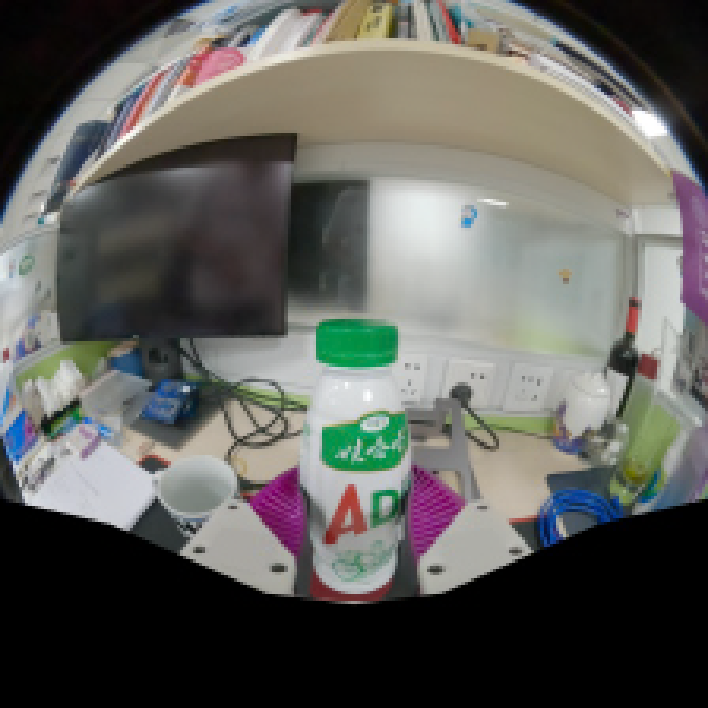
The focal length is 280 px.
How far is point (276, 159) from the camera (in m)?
0.317
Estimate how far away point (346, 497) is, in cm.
10.0
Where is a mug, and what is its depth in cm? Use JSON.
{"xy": [191, 491], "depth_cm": 21.0}
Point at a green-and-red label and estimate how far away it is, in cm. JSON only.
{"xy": [377, 440], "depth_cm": 9.9}
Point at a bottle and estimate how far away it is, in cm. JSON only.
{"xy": [355, 450], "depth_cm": 9.8}
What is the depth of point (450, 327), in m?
0.435
